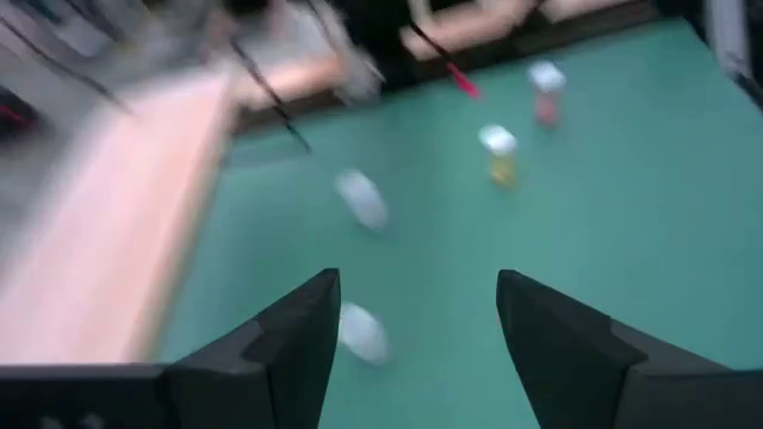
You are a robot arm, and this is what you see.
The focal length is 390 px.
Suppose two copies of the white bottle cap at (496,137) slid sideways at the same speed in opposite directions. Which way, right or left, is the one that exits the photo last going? Left.
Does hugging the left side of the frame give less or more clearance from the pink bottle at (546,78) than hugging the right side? More.
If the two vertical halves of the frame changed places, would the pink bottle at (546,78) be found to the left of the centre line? Yes.
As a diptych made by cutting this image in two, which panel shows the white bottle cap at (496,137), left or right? Right.
